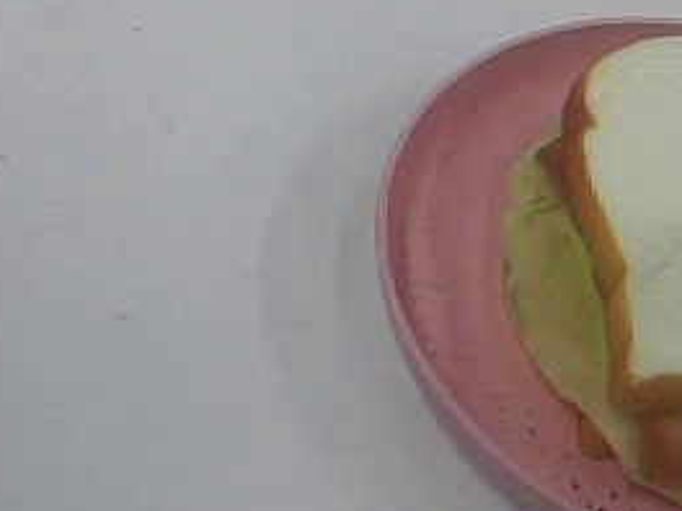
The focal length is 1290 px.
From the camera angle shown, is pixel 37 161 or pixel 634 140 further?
pixel 37 161

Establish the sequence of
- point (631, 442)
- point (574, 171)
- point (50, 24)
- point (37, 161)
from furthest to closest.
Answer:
point (50, 24) → point (37, 161) → point (574, 171) → point (631, 442)

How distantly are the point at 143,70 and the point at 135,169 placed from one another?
1.87 inches

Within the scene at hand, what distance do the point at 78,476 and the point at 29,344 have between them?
4.9 centimetres

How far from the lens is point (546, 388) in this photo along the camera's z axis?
0.402 metres

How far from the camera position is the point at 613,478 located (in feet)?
1.269

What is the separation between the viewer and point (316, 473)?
391mm

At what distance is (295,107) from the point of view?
474 millimetres

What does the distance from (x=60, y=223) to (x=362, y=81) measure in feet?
0.412

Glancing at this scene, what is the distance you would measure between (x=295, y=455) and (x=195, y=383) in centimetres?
4.0

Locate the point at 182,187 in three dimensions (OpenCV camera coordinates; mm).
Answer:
(-56, -24, 450)

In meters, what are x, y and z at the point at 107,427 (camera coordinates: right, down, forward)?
(-0.071, 0.052, 0.396)

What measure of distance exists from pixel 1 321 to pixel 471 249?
15.5 centimetres

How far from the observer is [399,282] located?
0.412m

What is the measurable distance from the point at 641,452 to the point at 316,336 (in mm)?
107

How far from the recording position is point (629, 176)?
397mm

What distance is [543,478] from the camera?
0.387 meters

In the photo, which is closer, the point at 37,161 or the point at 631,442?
the point at 631,442

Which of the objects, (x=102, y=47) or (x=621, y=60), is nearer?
(x=621, y=60)

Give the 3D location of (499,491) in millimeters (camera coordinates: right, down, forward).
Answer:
(47, 70, 392)

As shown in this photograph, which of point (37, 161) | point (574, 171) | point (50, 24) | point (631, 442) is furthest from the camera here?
point (50, 24)

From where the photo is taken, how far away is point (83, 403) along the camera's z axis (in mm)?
400

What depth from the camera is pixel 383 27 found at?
50.1cm
